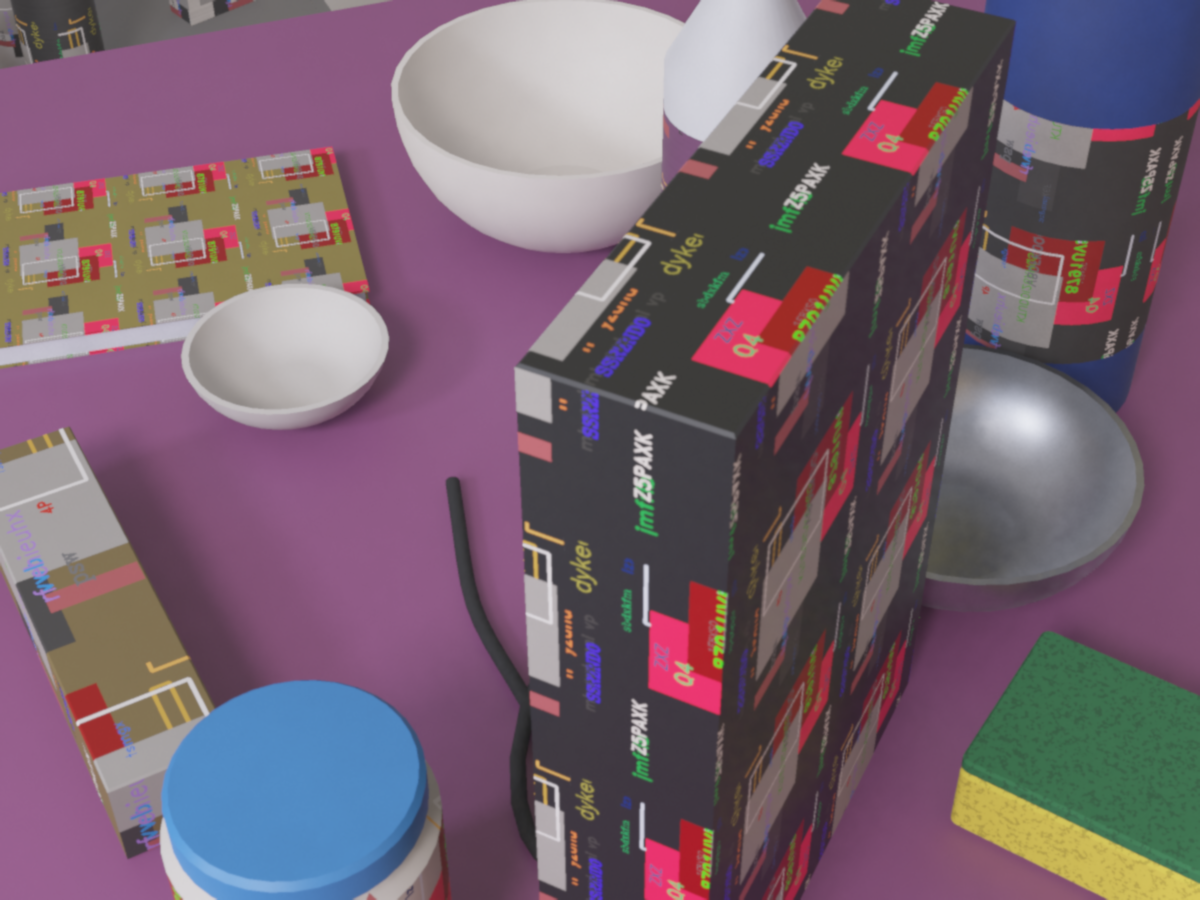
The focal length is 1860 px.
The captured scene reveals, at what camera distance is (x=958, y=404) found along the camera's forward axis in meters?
0.79

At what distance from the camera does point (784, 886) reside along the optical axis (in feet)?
1.96

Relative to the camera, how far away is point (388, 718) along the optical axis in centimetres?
54.5

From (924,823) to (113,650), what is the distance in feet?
0.97

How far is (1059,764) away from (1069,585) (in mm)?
91

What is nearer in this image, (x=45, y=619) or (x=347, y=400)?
(x=45, y=619)

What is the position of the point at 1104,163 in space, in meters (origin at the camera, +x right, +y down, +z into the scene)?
(0.193, -0.110, 0.713)

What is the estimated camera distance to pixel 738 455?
1.294ft

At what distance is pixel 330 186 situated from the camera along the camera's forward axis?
3.043ft

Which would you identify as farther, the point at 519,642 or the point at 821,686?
the point at 519,642

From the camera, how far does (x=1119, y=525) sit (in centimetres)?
71.7

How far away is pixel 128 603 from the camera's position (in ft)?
2.24

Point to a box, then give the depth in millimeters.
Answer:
[97, 630], 674 millimeters

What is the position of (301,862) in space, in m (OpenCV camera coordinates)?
(-0.081, 0.113, 0.509)

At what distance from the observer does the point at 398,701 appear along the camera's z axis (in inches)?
27.54

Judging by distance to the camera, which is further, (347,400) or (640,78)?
(640,78)

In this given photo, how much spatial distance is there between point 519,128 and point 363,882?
1.738 ft

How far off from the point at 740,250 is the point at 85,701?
33.0 cm
